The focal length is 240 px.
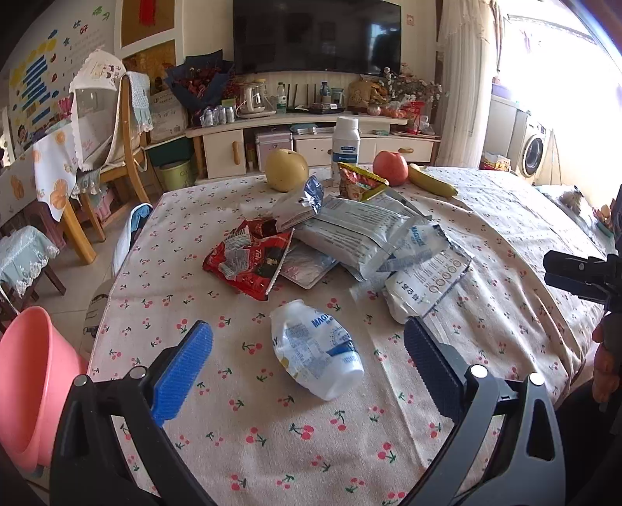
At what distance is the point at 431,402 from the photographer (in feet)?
0.500

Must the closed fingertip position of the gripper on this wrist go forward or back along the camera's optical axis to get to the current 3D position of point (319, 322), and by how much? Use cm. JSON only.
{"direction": "forward", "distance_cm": 7.1}

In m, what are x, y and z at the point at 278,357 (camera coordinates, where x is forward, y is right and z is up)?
(0.180, -0.023, -0.084)

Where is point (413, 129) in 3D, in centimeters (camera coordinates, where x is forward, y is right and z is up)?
(144.0, 77.1, 90.4)

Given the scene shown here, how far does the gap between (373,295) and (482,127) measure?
6.626ft

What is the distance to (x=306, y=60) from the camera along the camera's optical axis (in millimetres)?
1219

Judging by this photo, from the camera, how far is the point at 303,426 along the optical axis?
146 mm

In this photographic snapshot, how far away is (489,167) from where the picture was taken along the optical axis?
161.1 cm

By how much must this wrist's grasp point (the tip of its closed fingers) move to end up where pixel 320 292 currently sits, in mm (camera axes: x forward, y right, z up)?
(122, 14, -6)

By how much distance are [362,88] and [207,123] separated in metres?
1.099

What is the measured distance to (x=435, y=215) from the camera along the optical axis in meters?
0.376

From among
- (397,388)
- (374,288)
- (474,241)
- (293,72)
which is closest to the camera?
(397,388)

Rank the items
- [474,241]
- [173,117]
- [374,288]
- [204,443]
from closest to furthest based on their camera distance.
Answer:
[204,443] < [374,288] < [474,241] < [173,117]

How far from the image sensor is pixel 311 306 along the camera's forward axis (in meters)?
0.237

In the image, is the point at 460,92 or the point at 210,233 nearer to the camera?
the point at 210,233

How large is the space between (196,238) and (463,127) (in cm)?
193.8

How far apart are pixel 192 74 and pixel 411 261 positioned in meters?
1.572

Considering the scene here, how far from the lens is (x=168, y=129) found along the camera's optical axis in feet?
3.842

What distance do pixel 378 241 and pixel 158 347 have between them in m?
0.249

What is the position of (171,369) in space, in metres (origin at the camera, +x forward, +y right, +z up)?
(0.068, -0.049, -0.041)

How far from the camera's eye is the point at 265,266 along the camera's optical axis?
0.242 meters

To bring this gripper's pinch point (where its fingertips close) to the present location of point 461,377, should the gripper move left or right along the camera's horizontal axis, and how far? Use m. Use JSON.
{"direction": "right", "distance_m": 0.052}

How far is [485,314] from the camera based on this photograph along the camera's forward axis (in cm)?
20.8

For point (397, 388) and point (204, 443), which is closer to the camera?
point (204, 443)

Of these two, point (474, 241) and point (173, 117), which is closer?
point (474, 241)

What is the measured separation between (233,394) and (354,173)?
0.317 metres

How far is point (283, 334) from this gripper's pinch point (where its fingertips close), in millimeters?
71
